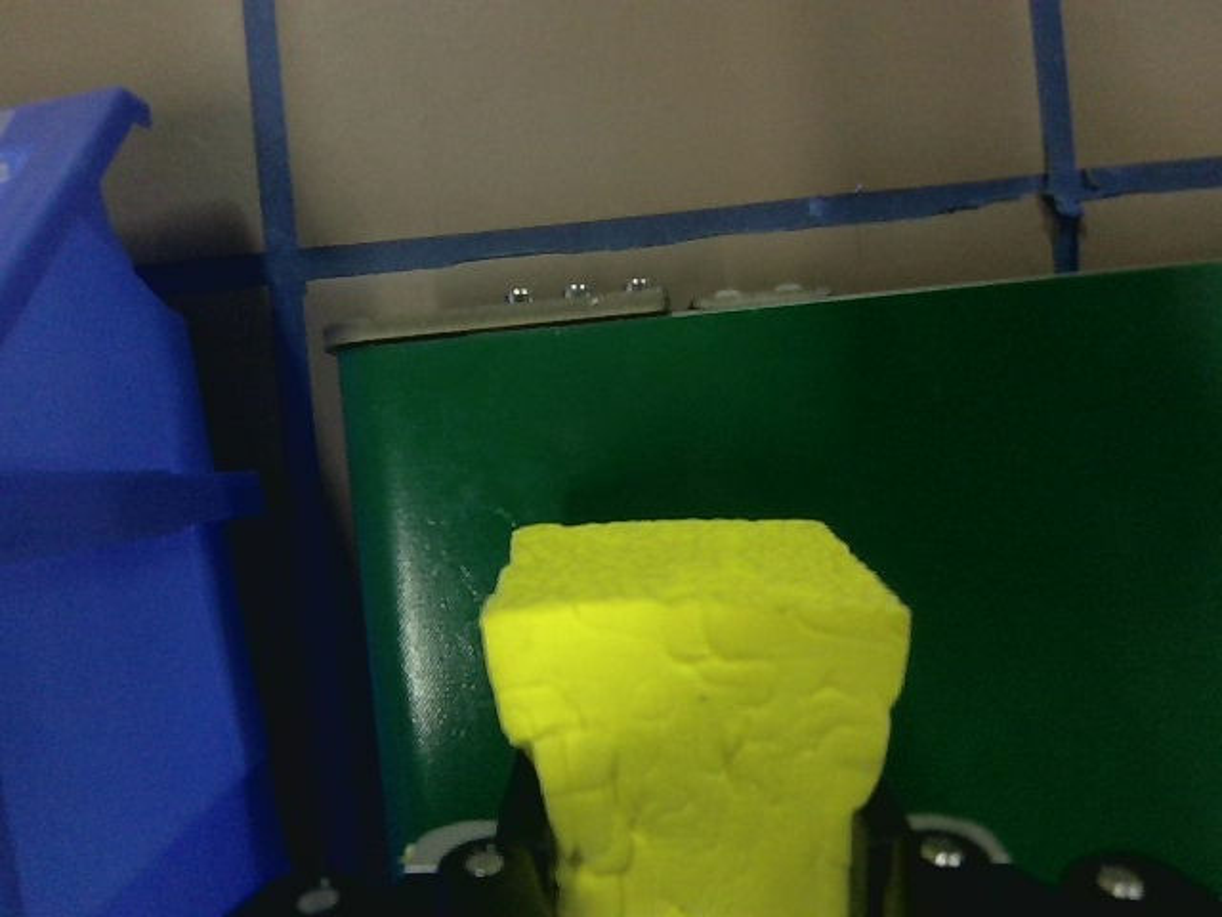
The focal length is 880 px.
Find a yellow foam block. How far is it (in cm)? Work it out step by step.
Position in the image: (697, 736)
Endpoints: (499, 718), (890, 718)
Apparent size = 890 - 499 = 391 px
Real size ≈ 5.8 cm
Depth = focal length · real size / apparent size = 880 · 5.8 / 391 = 13.1 cm
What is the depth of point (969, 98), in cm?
25.6
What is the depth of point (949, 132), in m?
0.256
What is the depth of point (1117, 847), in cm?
20.1
